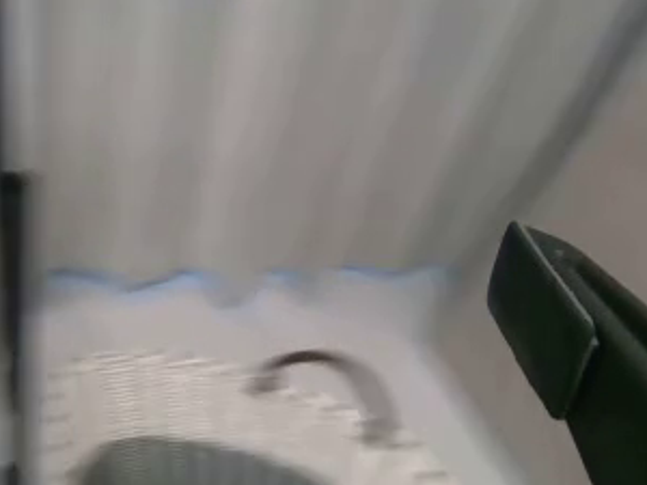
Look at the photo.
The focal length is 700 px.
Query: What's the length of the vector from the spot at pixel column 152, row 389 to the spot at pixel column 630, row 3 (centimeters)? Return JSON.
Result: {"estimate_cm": 110.8}
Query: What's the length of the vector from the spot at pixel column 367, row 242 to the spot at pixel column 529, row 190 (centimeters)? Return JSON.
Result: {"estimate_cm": 36.4}
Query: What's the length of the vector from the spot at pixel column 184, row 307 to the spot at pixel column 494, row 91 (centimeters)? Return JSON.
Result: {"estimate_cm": 74.1}
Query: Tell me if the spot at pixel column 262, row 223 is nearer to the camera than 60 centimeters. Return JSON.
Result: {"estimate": false}
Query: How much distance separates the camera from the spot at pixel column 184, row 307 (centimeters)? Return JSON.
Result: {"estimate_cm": 146.3}
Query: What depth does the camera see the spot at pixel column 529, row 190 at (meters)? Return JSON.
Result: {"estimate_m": 1.639}
